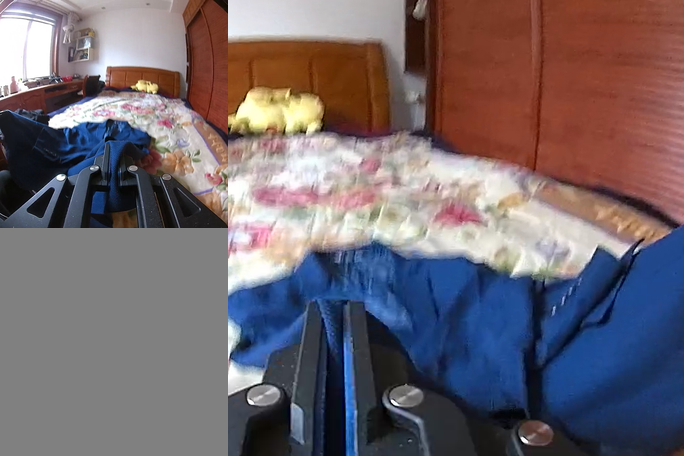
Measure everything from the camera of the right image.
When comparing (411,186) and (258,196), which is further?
(411,186)

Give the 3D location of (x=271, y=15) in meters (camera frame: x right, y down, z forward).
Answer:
(-0.872, -1.083, 1.754)

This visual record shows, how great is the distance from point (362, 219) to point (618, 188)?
2.539ft

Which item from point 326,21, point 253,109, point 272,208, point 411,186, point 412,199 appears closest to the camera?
point 272,208

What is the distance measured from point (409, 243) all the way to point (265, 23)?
162.2 cm

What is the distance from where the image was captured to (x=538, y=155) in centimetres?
147.8

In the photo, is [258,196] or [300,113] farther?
[300,113]

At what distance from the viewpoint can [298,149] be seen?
5.233ft

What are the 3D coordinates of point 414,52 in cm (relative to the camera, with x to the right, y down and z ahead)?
(-19.4, -97.6, 218.6)

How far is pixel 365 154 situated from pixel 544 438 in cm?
162.8

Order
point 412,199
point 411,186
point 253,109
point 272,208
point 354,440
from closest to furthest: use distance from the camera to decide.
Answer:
point 354,440 < point 272,208 < point 412,199 < point 411,186 < point 253,109

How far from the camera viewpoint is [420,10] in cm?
187.9

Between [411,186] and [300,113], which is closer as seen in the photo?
[411,186]

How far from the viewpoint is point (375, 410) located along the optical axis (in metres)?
0.08

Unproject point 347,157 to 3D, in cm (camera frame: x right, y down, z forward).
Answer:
(-42.3, -28.1, 159.8)

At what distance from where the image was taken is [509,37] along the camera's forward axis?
4.876ft

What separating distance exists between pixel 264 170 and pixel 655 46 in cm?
132.3

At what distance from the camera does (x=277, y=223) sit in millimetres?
865

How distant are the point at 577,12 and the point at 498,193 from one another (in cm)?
67.1

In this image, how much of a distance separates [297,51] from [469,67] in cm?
86.7

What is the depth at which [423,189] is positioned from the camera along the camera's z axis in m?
1.22

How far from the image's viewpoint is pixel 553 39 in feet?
4.31

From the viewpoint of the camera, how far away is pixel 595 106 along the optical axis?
4.037 ft
